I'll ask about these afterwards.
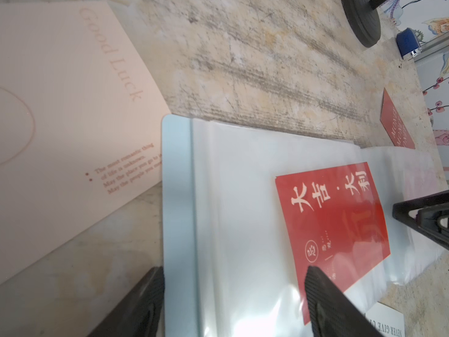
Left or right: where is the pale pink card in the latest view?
Left.
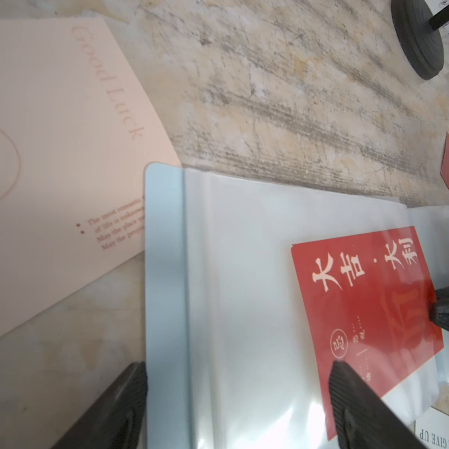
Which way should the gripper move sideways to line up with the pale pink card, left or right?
Left.
